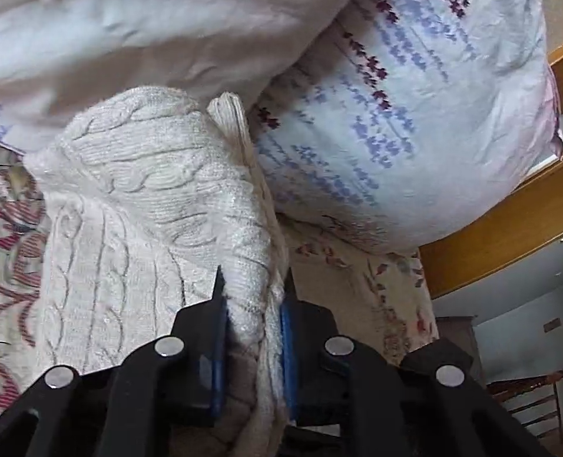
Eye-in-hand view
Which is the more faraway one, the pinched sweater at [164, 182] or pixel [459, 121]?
Pixel [459, 121] is further.
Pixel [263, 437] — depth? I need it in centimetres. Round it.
8 cm from the camera.
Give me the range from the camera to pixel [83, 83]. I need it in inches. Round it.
Roughly 5 in from the viewpoint.
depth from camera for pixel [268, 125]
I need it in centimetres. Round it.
About 27 cm.
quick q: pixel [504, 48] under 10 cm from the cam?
No.
